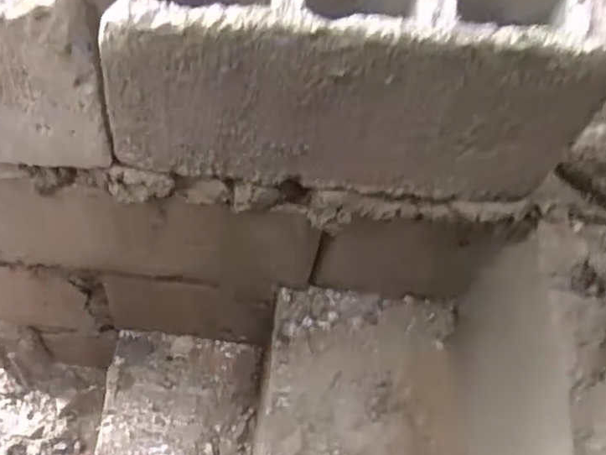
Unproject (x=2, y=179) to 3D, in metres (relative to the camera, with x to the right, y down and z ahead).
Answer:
(-0.316, -0.051, 0.670)

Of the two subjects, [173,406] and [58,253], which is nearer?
[58,253]

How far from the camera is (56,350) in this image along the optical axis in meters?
1.09

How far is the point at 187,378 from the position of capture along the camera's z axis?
0.99 m

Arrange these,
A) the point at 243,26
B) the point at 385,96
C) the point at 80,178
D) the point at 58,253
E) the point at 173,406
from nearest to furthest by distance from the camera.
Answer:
the point at 243,26 < the point at 385,96 < the point at 80,178 < the point at 58,253 < the point at 173,406

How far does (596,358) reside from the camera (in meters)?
0.64

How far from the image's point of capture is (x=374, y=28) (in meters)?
0.52

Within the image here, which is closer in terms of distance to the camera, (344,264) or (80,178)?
(80,178)

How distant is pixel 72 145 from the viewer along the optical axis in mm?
618

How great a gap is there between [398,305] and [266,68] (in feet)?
1.38

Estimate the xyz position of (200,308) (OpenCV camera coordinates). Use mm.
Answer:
(-145, 113, 922)

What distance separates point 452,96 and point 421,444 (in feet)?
1.36

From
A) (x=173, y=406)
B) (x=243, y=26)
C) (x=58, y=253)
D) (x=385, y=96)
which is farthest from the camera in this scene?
(x=173, y=406)

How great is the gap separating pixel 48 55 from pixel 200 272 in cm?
37.4

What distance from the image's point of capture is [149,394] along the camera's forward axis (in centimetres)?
96.6

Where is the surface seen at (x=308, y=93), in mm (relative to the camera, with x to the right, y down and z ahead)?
(2, -108, 560)

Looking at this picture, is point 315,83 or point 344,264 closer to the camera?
point 315,83

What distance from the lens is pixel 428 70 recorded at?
538mm

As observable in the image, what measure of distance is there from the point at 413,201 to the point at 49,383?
77.2cm

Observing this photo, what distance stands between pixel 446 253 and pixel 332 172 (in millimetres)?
282

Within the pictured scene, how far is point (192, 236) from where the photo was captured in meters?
0.75

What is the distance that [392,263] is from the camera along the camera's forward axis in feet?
2.90

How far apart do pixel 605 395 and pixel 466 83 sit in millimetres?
296
